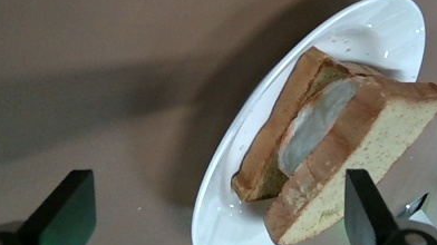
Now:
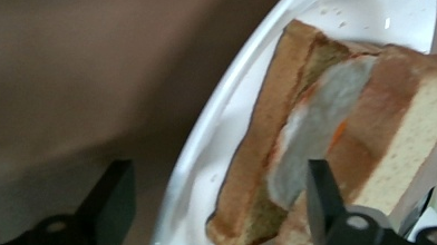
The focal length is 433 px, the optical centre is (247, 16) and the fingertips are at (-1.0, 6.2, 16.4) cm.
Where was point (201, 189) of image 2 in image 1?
[233, 154]
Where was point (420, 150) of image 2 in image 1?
[391, 149]
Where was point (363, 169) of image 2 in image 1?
[343, 154]
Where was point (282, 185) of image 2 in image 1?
[288, 159]
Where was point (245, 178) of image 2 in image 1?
[263, 150]
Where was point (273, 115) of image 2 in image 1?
[288, 110]
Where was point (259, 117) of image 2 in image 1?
[278, 110]
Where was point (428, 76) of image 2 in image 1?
[392, 99]
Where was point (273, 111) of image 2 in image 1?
[288, 107]
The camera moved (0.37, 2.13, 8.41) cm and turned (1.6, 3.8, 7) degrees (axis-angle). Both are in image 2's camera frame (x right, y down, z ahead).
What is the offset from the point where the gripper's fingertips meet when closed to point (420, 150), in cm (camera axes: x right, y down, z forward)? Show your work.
In image 1: (391, 149)
Lens distortion: small
Without the rotation = (391, 149) rotated by (-1.6, -3.8, -7) degrees = (376, 143)
Disparity in x = 376 - 420 = -44 px
Pixels from centre = 376 - 247 = 129 px
Depth = (focal length × move right - pixels from centre × move ahead) / disparity = (433 × 0.37 - 129 × 8.41) / (-44) = (160.21 - 1084.89) / (-44) = -924.68 / (-44) = 21.0 cm
Right of the camera = (x - centre x) × depth / focal length = (420 - 247) × 21.0 / 433 = 8.4 cm
Down from the camera = (y - centre y) × depth / focal length = (150 - 16) × 21.0 / 433 = 6.5 cm
From the fingertips = (right, down, depth) - fingertips = (8.4, 6.5, 21.0) - (-1.0, 6.2, 16.4) = (9.4, 0.3, 4.6) cm
Would closing now pinch that exact spot? no
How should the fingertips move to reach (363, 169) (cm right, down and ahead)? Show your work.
In image 1: (343, 154)
Lens distortion: small
Without the rotation = (343, 154) rotated by (-1.6, -3.8, -7) degrees = (331, 154)
Disparity in x = 331 - 363 = -32 px
Pixels from centre = 331 - 247 = 84 px
Depth = (focal length × move right - pixels from centre × move ahead) / disparity = (433 × 0.37 - 84 × 8.41) / (-32) = (160.21 - 706.44) / (-32) = -546.23 / (-32) = 17.1 cm
Right of the camera = (x - centre x) × depth / focal length = (363 - 247) × 17.1 / 433 = 4.6 cm
Down from the camera = (y - centre y) × depth / focal length = (169 - 16) × 17.1 / 433 = 6.0 cm
From the fingertips = (right, down, depth) - fingertips = (4.6, 6.0, 17.1) - (-1.0, 6.2, 16.4) = (5.6, -0.2, 0.7) cm
Would closing now pinch that exact spot? no
